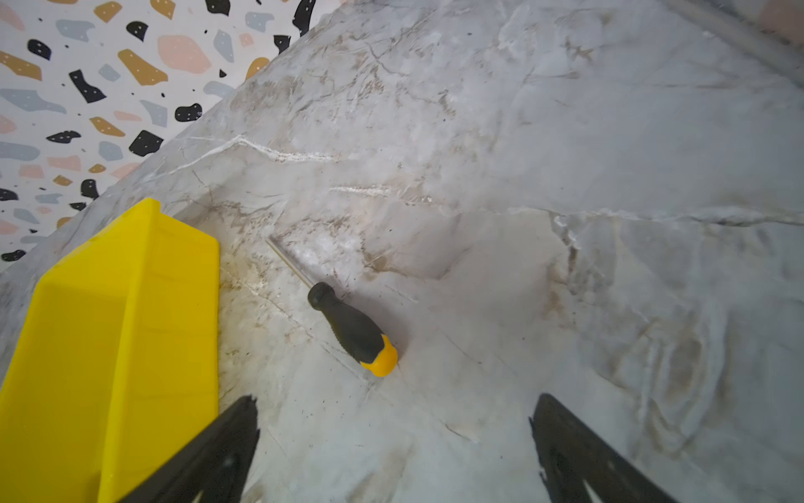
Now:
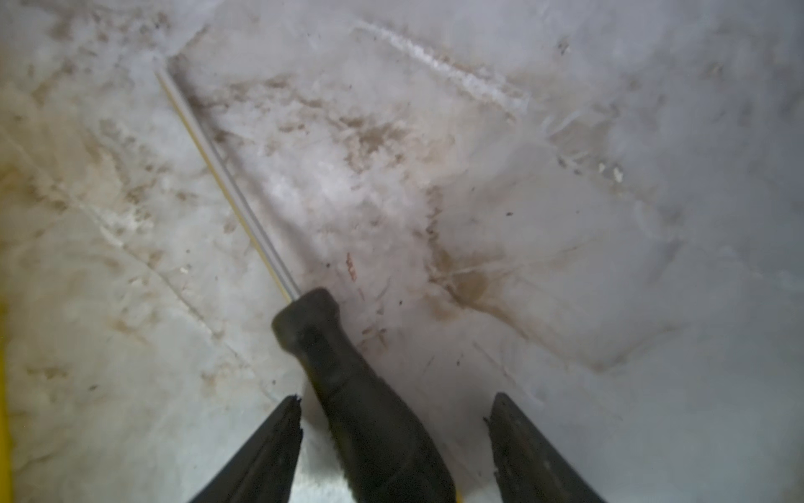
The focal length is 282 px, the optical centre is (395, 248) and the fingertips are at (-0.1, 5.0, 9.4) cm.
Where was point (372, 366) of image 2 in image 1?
[347, 304]
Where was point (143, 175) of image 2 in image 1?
[265, 266]
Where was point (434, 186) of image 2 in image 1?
[361, 231]
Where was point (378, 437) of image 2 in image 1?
[344, 324]
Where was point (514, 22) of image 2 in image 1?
[381, 165]
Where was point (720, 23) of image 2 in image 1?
[455, 133]
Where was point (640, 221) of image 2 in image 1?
[442, 212]
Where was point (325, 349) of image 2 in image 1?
[325, 299]
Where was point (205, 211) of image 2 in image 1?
[284, 271]
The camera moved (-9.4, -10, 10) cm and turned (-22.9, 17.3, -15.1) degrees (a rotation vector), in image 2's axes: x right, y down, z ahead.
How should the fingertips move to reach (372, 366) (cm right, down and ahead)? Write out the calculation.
Match in image 1: (347, 304)
Lens distortion: small
Without the rotation = (347, 304) rotated by (22.9, -17.3, 15.1) degrees = (251, 161)
Parallax in y = 161 − 366 = -205 px
Pixels from centre = 161 − 248 = -87 px
Depth = (focal length × move down − pixels from centre × move ahead) / parallax = (282 × (-10) − (-87) × 10) / (-205) = (-2820 − (-870)) / (-205) = -1950 / (-205) = 9.5 cm
Right of the camera ≈ -0.8 cm
Down from the camera ≈ 3.7 cm
From the fingertips = (right, down, depth) − fingertips = (-0.8, 3.7, 9.5) − (-0.1, 5.0, 9.4) = (-0.7, -1.3, 0.1) cm
Between the fingers? maybe
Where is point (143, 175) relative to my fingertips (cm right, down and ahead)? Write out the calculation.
Match in image 1: (265, 266)
Lens distortion: small, but non-square pixels can throw off triangulation
Estimated depth ≈ 10.6 cm
Right of the camera = (x − centre x) × depth / focal length = (143 − 395) × 10.6 / 282 = -9.5 cm
Down from the camera = (y − centre y) × depth / focal length = (175 − 248) × 10.6 / 282 = -2.7 cm
From the fingertips = (right, down, depth) − fingertips = (-9.5, -2.7, 10.6) − (-0.1, 5.0, 9.4) = (-9.4, -7.7, 1.2) cm
Between the fingers? no
